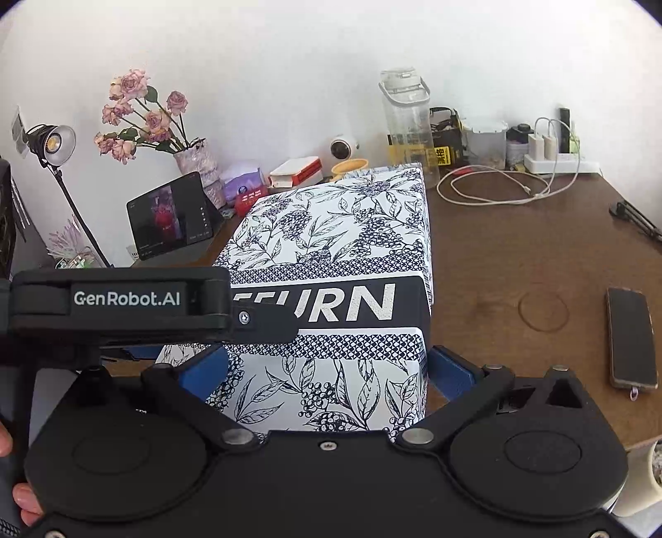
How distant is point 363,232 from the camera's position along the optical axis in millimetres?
172

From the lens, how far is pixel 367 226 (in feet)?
0.57

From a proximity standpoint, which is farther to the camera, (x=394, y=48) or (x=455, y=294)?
(x=394, y=48)

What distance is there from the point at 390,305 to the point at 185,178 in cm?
78.4

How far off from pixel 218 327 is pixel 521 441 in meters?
0.07

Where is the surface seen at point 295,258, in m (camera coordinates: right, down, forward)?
(-0.018, -0.007, 0.176)

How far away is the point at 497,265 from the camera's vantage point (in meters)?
0.41

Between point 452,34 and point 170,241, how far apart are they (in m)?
0.95

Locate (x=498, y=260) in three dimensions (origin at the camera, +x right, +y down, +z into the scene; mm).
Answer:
(263, -15, 416)

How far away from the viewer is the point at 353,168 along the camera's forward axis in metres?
0.73

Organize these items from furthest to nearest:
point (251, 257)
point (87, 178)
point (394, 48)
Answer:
point (87, 178) → point (394, 48) → point (251, 257)

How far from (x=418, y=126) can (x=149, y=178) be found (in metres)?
1.10

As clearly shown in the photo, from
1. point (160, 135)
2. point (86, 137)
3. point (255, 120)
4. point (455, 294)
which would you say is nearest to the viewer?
point (455, 294)

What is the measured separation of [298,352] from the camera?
12.9 centimetres

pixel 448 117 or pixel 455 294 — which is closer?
pixel 455 294

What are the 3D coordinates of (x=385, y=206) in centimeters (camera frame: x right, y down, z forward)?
(3.6, -3.9, 18.3)

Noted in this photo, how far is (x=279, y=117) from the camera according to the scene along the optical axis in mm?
834

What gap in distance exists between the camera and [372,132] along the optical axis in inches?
31.11

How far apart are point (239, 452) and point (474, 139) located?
782 mm

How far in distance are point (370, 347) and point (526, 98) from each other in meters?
0.84

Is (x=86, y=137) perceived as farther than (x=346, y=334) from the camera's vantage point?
Yes

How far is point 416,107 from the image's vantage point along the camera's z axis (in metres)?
0.55

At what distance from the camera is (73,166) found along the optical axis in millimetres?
1193
